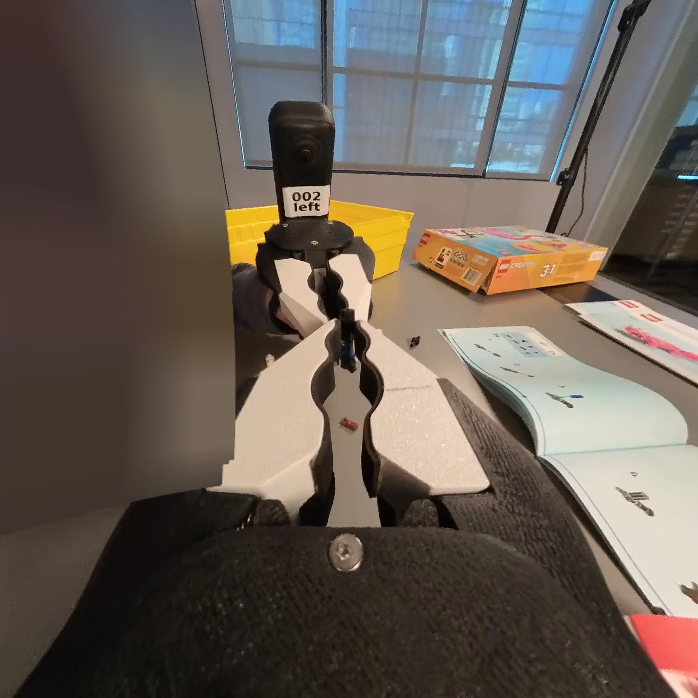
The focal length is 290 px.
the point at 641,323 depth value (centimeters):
40
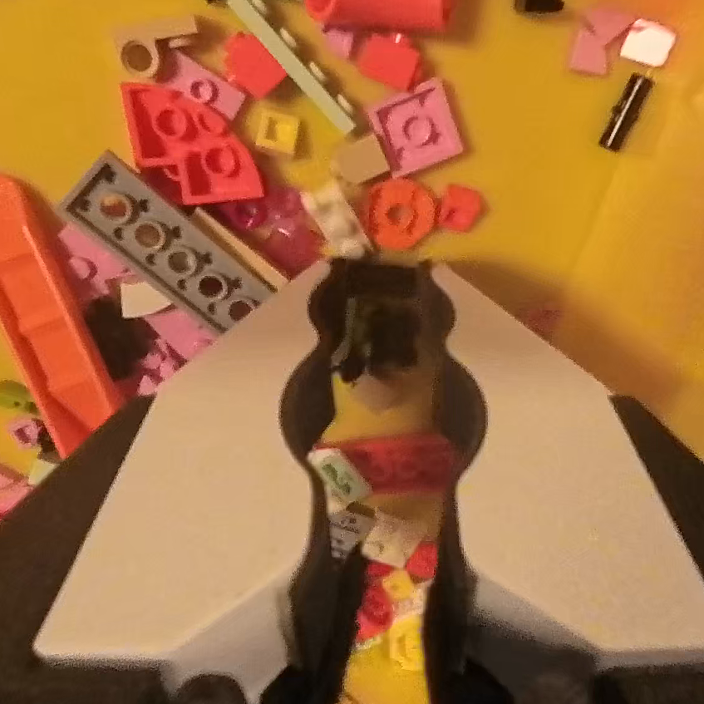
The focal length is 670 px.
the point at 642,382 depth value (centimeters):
13
